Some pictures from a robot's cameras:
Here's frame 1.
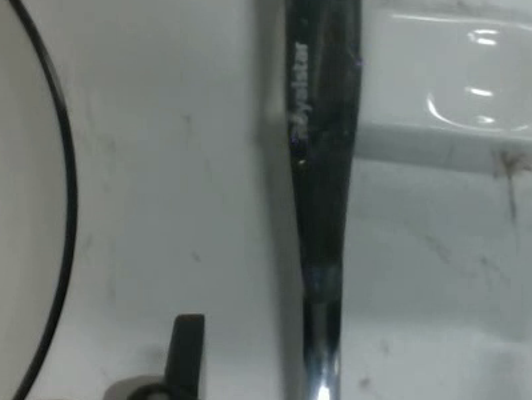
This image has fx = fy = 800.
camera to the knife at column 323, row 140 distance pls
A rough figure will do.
~21 cm

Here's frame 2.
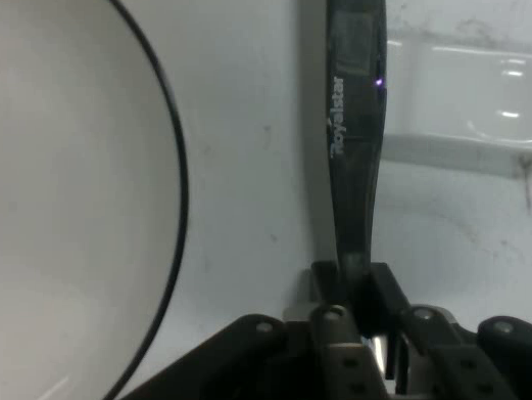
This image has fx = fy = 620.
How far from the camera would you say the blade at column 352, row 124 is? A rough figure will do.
~17 cm

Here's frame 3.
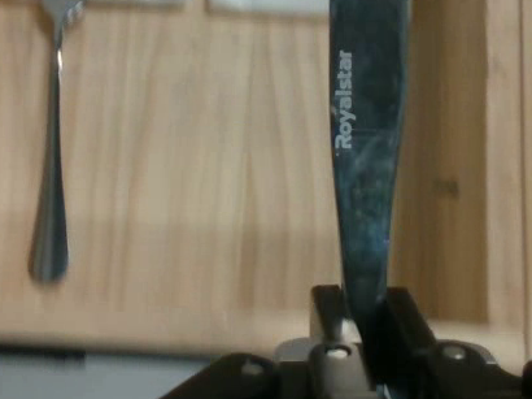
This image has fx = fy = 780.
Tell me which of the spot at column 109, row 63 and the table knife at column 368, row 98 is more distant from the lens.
The spot at column 109, row 63

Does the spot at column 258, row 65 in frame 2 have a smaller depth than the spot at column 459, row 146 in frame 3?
Yes

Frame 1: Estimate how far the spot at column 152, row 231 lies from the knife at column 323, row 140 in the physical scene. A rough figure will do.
~5 cm

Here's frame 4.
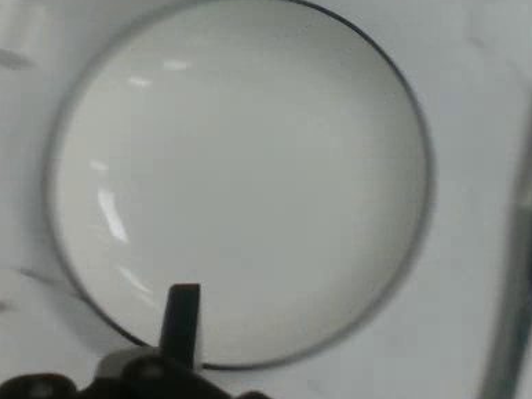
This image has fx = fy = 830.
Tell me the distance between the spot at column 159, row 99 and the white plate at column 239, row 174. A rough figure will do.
~6 cm

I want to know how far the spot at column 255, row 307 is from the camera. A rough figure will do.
~42 cm

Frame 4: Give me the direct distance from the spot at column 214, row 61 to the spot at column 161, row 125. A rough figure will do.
~4 cm

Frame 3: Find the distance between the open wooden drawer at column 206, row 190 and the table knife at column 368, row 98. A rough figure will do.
~25 cm

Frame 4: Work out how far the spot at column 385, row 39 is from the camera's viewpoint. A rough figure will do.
~43 cm

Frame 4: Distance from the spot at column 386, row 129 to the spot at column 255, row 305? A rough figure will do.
~11 cm

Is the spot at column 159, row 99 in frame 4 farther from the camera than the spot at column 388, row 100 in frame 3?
Yes

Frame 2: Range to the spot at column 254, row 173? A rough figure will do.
~22 cm

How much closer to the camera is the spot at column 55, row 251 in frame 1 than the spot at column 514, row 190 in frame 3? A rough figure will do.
11 cm

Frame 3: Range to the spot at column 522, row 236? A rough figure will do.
~33 cm

